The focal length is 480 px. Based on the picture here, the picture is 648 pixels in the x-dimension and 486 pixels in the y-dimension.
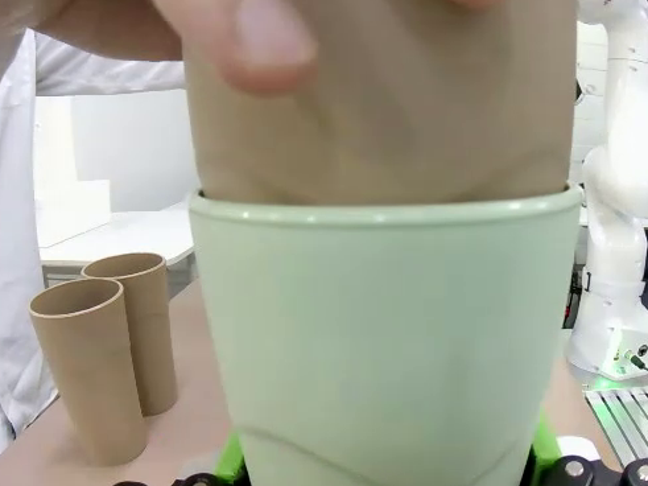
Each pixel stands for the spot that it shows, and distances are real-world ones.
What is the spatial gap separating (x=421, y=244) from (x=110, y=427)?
406 mm

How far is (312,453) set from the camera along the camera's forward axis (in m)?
0.081

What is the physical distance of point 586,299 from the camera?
2.485 feet

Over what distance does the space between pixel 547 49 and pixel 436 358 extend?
0.163 feet

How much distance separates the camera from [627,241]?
2.284 ft

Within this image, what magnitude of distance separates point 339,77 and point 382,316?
34mm

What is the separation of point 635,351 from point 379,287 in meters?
0.859

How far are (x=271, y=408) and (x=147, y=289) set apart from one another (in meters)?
0.396

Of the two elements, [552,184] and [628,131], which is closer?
[552,184]

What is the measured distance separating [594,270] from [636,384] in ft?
0.723

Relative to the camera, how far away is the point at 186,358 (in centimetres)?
59.2

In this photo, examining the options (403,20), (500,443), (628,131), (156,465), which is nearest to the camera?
(403,20)

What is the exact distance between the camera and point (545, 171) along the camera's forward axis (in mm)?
68

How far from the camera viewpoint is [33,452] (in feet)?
1.281

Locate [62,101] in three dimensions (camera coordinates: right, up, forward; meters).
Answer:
(-1.064, 0.584, 1.698)

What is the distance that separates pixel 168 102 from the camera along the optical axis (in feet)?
8.333

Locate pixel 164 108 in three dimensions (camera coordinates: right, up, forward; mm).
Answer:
(-888, 747, 2500)

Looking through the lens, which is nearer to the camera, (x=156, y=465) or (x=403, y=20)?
(x=403, y=20)

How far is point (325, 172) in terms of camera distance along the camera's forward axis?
2.63 inches

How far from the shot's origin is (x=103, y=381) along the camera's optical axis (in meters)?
0.363

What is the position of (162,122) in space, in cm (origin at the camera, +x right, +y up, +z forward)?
(-89.0, 67.0, 249.7)

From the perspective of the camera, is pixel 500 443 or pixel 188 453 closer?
pixel 500 443

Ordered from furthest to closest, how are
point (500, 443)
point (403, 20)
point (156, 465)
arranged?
point (156, 465) → point (500, 443) → point (403, 20)
